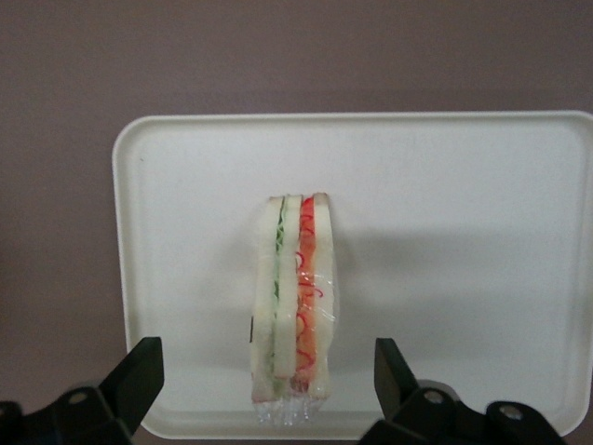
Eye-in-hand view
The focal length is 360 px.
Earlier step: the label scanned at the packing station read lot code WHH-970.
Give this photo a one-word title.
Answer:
Sandwich
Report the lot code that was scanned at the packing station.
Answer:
The scanned lot code was WHH-970.
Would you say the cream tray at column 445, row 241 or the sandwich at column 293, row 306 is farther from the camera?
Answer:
cream tray
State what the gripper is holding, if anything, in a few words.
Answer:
Nothing; it is open
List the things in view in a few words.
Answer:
Wrapped sandwich, white tray, black gripper fingers
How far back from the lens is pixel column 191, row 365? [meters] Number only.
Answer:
0.300
